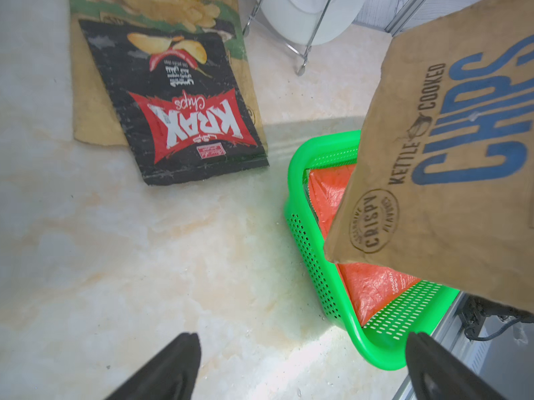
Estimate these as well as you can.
Hey, if I nudge the gripper 0.01 m forward, are the fingertips going to end up past the tan chips bag at 503,182? True or false?
false

Does sliding the tan chips bag at 503,182 across to the basket at 414,313 bring it closer to the camera or take it farther from the camera?
farther

Which horizontal side of the robot's hand does the tan chips bag at 503,182 occupy in the photo?
right

In the displayed image, does the tan chips bag at 503,182 lie down or up relative to the basket at 414,313?
up

Quick one: is the basket at 414,313 right or left of the gripper in the frame?
right

